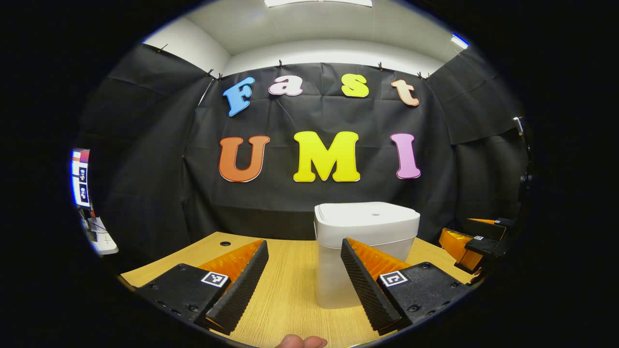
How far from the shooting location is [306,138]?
0.778 m

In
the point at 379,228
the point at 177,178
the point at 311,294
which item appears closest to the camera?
the point at 379,228

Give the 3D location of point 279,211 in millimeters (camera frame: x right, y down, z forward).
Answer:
(-136, 192, 736)

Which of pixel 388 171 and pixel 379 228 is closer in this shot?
pixel 379 228

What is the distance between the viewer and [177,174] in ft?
2.119

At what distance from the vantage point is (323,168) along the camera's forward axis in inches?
29.78

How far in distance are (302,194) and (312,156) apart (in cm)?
22.2

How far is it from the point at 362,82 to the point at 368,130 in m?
0.444

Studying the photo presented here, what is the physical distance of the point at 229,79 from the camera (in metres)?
0.838

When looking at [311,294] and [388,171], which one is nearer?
[311,294]

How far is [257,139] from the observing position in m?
0.787

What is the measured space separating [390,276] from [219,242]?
0.735 m

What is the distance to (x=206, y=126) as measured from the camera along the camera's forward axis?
76.1cm

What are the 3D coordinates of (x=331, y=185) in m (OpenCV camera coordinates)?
(0.114, 0.045, 0.742)

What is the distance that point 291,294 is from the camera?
0.295 meters

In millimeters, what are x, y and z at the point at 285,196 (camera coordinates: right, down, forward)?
(-107, 107, 744)

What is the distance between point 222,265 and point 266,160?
725 millimetres

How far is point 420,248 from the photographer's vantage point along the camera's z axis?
469 mm

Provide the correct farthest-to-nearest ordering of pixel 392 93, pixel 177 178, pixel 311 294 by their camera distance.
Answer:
pixel 392 93 → pixel 177 178 → pixel 311 294

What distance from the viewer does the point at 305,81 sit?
2.710ft

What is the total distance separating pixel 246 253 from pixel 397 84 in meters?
1.309

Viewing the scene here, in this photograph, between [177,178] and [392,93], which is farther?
[392,93]

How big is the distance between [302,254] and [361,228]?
0.448m
